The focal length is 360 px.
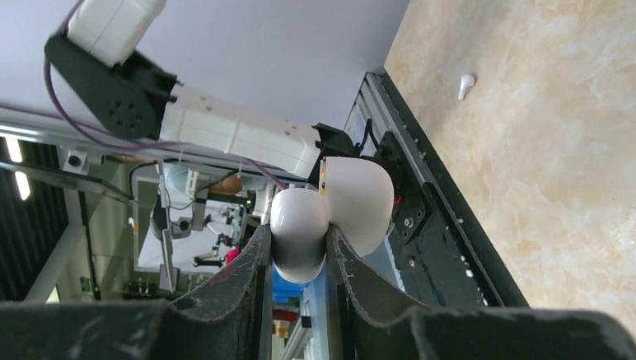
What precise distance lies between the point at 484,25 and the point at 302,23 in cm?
36.8

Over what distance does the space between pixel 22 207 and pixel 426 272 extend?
408.0 centimetres

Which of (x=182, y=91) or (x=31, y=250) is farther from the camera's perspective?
(x=31, y=250)

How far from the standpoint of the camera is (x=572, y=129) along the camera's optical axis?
0.288 meters

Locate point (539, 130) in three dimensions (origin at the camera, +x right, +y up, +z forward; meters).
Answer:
(0.198, 0.044, 0.319)

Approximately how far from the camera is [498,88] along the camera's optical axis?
377 millimetres

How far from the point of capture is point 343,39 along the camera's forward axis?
709mm

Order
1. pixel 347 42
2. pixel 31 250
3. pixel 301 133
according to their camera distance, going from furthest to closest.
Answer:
pixel 31 250, pixel 347 42, pixel 301 133

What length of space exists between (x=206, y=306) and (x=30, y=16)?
2.588ft

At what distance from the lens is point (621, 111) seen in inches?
10.05

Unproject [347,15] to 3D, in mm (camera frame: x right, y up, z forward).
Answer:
(56, 314, 679)

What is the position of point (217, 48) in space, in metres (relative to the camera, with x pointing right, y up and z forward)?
(-0.196, 0.258, 0.694)

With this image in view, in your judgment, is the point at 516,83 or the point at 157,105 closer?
the point at 516,83

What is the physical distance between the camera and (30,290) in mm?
3598

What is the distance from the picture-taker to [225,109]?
1.445 feet

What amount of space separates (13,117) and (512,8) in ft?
2.969

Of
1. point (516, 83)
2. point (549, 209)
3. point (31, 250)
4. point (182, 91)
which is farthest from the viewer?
point (31, 250)

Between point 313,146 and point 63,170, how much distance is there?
1.774 ft

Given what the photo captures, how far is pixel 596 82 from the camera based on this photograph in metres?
0.275

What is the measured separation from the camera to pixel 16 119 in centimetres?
72.2

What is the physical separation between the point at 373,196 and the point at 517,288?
0.832 feet

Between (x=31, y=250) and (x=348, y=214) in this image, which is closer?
(x=348, y=214)

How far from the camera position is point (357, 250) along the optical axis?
4.36 inches
